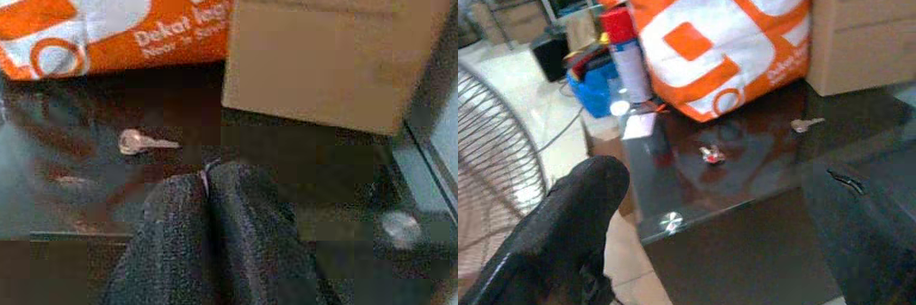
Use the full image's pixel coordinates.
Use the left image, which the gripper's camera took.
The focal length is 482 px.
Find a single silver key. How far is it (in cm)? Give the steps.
Location: (147, 142)
Endpoints: (118, 142), (176, 142)
Size in the image = 176 - 118 = 58 px
True size ~ 5.4 cm
Depth = focal length * true size / size in the image = 482 * 5.4 / 58 = 44.9 cm
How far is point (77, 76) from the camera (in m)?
0.523
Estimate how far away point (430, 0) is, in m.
0.352
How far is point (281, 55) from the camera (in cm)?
41.7
